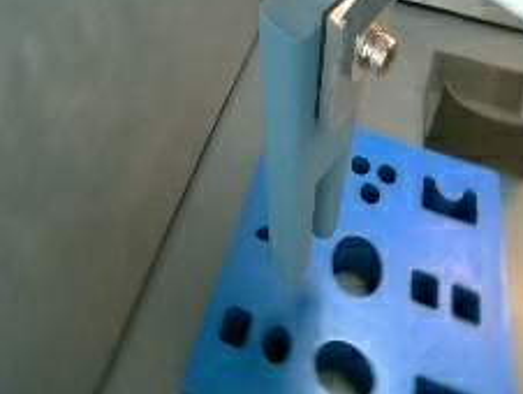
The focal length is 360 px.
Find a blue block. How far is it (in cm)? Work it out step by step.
Location: (403, 311)
Opposite edges: (216, 292), (505, 292)
Size in the image = 505 - 216 = 289 px
Physical size ≈ 23.5 cm
Distance = focal length · physical size / size in the image = 360 · 23.5 / 289 = 29.3 cm
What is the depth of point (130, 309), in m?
0.32
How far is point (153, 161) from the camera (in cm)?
36.5
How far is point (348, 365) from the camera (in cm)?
29.1
